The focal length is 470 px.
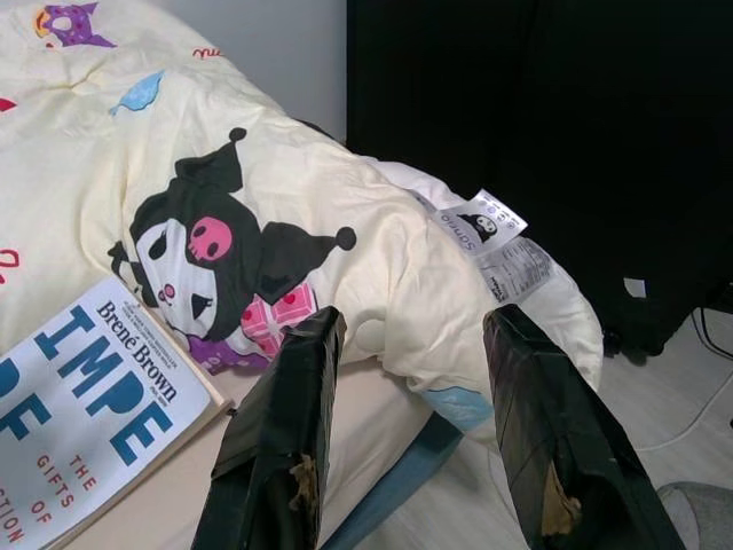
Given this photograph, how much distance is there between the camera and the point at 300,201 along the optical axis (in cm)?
40.5

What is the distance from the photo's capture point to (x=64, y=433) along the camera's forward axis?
34.1 cm

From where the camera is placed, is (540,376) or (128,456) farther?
(128,456)

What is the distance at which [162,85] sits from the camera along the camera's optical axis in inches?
20.64

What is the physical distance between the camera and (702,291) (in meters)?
0.801

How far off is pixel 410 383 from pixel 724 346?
97.0 cm

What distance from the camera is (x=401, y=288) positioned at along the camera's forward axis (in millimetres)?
367

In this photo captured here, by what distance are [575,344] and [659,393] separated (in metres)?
0.634

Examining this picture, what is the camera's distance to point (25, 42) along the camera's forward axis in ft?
2.308

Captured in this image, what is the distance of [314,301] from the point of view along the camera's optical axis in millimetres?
359

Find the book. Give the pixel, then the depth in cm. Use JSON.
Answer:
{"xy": [86, 395], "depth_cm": 35.3}

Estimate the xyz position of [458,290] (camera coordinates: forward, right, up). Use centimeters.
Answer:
(38.1, 7.6, -1.9)

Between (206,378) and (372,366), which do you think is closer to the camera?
(206,378)

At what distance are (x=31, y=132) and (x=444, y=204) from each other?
0.499m

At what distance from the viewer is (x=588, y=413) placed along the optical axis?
0.232 feet

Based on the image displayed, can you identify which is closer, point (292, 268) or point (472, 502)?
point (292, 268)

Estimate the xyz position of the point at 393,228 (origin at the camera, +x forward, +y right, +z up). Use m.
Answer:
(0.389, 0.023, 0.032)

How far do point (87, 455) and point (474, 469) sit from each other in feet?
2.185
